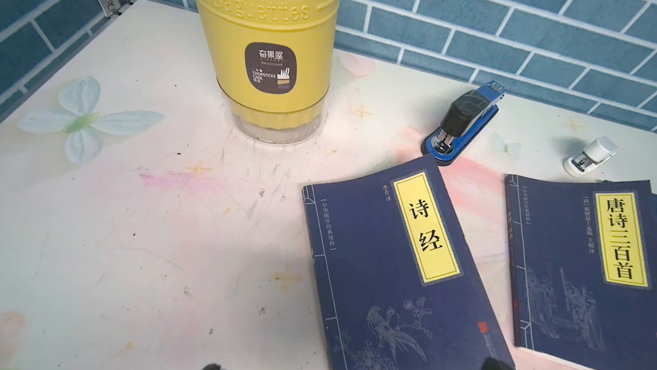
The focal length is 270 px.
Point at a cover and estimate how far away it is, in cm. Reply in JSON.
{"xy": [414, 334], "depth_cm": 20.4}
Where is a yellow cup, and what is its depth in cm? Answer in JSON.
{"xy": [268, 4], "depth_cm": 17.4}
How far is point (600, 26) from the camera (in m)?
0.349
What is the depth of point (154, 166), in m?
0.251
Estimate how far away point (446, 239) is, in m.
0.226
